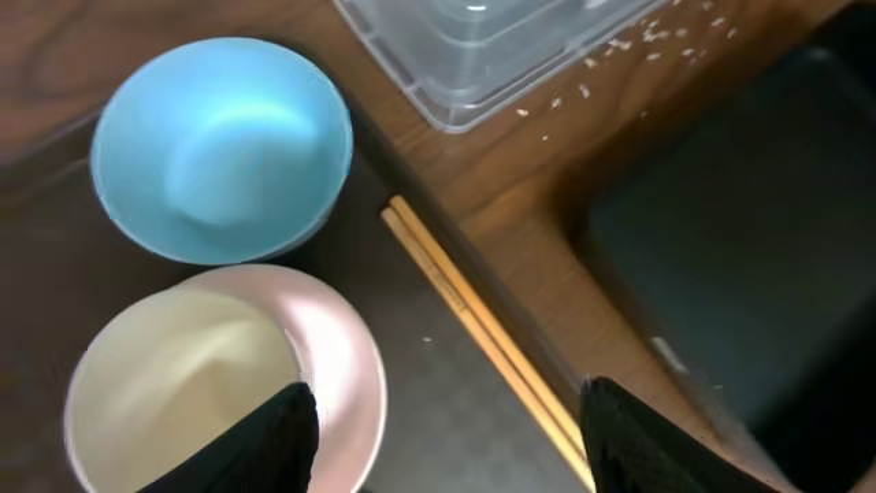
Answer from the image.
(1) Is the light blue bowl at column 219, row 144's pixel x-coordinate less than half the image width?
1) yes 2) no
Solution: 1) yes
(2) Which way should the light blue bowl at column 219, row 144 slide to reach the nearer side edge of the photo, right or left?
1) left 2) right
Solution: 1) left
